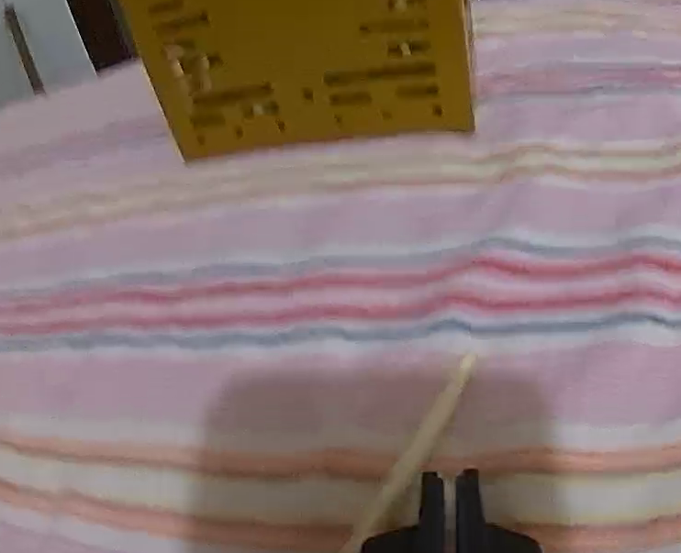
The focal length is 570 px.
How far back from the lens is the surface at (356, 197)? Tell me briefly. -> From the viewpoint of this photo, the surface at (356, 197) is 221mm away.
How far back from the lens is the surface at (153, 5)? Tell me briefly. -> From the viewpoint of this photo, the surface at (153, 5) is 230mm away.
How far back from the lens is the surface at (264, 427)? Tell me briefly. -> From the viewpoint of this photo, the surface at (264, 427) is 156mm away.
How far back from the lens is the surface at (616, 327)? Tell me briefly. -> From the viewpoint of this photo, the surface at (616, 327) is 148mm away.
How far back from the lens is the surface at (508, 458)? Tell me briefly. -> From the viewpoint of this photo, the surface at (508, 458) is 130mm away.
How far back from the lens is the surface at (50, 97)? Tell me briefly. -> From the viewpoint of this photo, the surface at (50, 97) is 456mm away.
